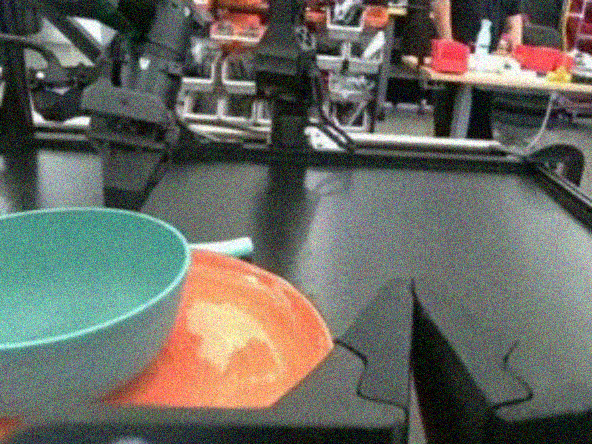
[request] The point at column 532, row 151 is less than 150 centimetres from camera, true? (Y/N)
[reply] Y
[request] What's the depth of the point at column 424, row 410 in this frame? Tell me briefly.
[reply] 8.7 centimetres or so.
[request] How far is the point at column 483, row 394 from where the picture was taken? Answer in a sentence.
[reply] The camera is 5.8 centimetres from the point at column 483, row 394.
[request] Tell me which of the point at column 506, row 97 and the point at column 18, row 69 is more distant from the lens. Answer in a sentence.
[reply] It would be the point at column 506, row 97.
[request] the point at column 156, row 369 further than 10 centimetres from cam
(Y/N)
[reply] Y
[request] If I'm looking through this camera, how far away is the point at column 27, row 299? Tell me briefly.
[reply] Around 34.4 centimetres.
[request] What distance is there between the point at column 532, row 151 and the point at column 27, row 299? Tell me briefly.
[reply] Roughly 64.7 centimetres.
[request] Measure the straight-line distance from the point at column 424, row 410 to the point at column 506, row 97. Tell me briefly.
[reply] Somewhere around 262.3 centimetres.
